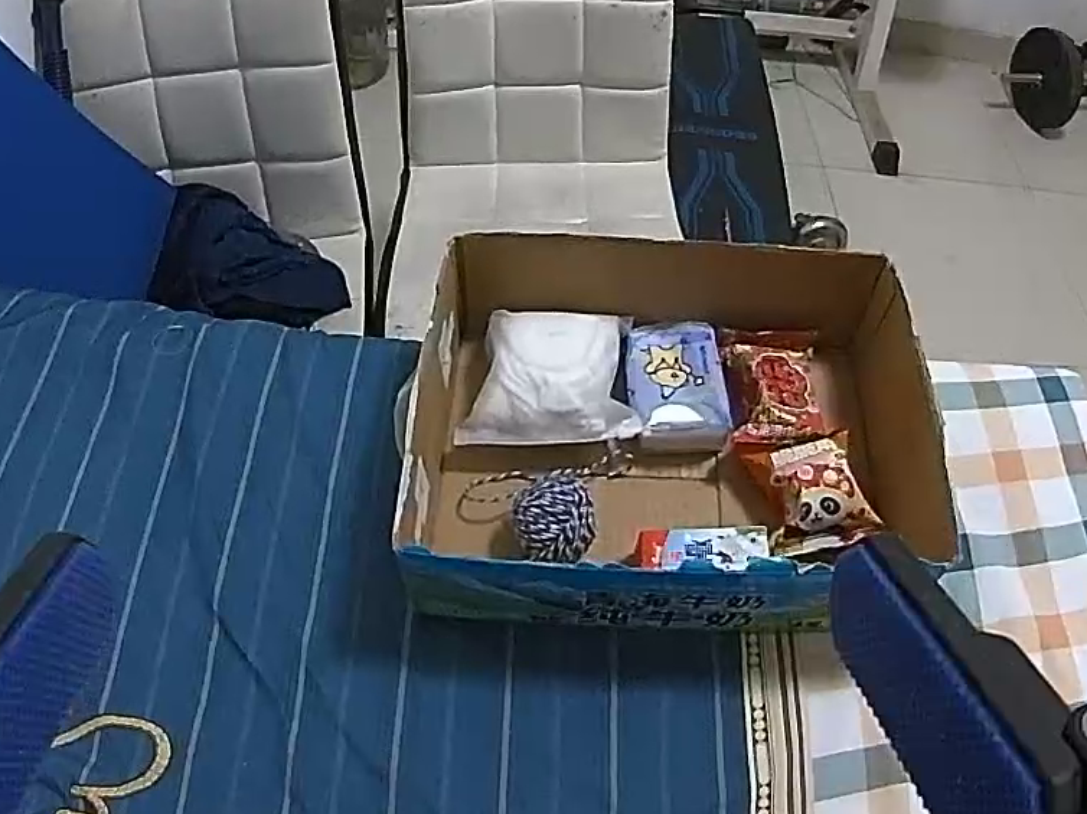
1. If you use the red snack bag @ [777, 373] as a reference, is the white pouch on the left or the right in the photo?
Left
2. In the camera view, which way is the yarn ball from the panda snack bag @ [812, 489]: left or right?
Left
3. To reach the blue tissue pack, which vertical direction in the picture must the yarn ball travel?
Up
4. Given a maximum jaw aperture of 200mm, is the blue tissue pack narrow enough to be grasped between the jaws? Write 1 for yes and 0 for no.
1
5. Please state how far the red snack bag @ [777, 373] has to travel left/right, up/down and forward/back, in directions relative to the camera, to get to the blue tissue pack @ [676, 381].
76mm to the left; 4mm down; 7mm forward
